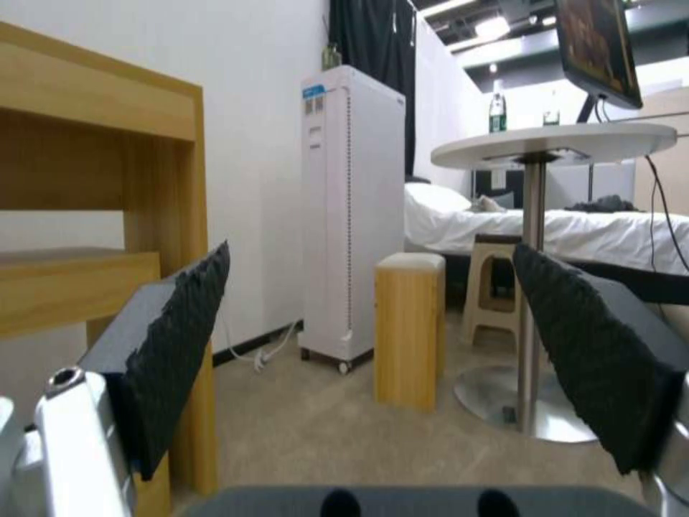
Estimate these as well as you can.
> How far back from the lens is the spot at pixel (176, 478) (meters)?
Approximately 0.977 m
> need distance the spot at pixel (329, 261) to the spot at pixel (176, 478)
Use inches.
Approximately 35.3 in
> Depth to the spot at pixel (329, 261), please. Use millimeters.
Approximately 1637 mm
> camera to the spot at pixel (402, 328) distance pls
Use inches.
Approximately 53.5 in
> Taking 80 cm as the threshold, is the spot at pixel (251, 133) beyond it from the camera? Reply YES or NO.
YES
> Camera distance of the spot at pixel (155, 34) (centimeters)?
Approximately 145.2 cm
